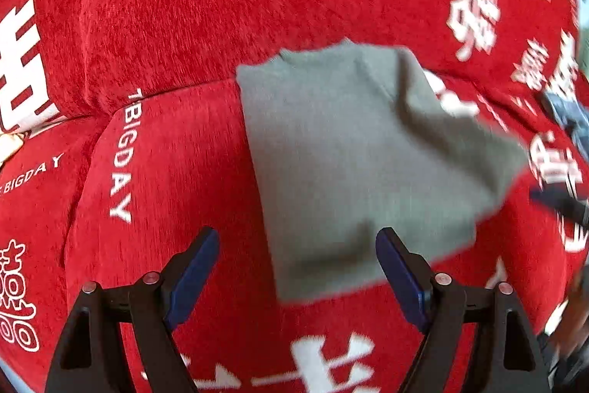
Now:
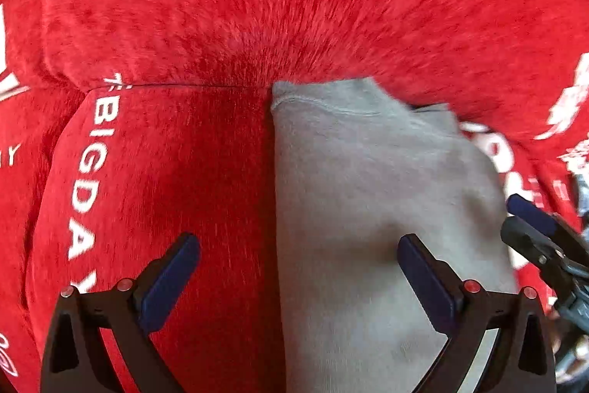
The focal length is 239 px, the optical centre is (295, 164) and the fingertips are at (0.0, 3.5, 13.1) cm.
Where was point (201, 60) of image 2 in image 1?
[189, 66]
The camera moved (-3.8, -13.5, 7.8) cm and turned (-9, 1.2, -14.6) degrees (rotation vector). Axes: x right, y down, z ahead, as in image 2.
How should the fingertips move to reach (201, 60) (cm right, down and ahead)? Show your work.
Same point in image 1: (189, 66)
Lens distortion: too large to triangulate
Depth ≈ 15.9 cm
Right of the camera ≈ -7.2 cm
Down from the camera ≈ -7.9 cm
Offset = (right, down, depth) − fingertips = (-7.2, -7.9, 15.9) − (0.0, 3.5, 13.1) = (-7.2, -11.4, 2.8) cm
Between the fingers? no
